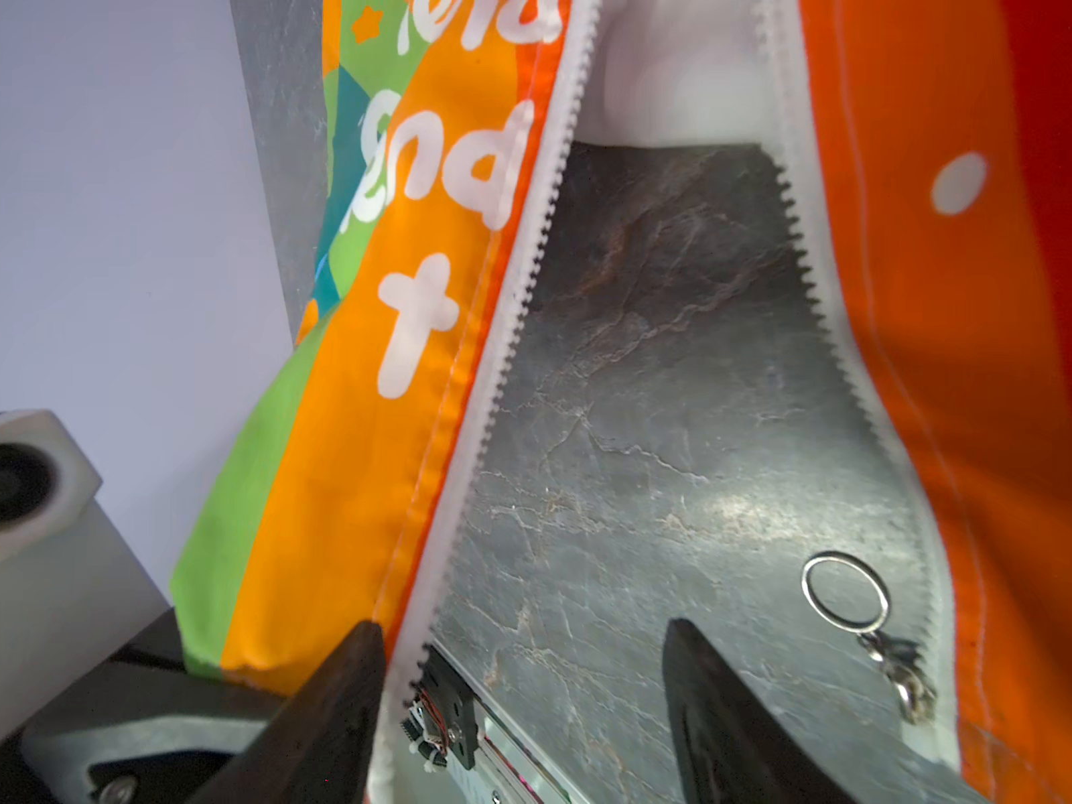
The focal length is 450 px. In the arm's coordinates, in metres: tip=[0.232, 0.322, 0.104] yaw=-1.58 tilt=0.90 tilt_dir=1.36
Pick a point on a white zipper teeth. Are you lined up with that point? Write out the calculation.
White zipper teeth: pixel (933, 738)
Going straight down, the gripper lands at: (730, 493)
Gap right in the picture ≈ 0.059 m
Gap up in the picture ≈ -0.040 m
Picture right, in the arm's axes = (cos(yaw), sin(yaw)) = (cos(-1.58), sin(-1.58)) = (-0.009, -1.000)
Picture up, in the arm's axes = (-sin(yaw), cos(yaw)) = (1.000, -0.009)
Move = gap right · picture right + gap up · picture up = 0.059 · (-0.009, -1.000) + (-0.040) · (1.000, -0.009) = (-0.041, -0.059) m
New position = tip + move = (0.232, 0.322) + (-0.041, -0.059) = (0.191, 0.263) m
Distance to move = √((-0.041)² + (-0.059)²) = 0.072 m
Lined up (within 0.02 m)? 0.072 ≥ 0.02, so no
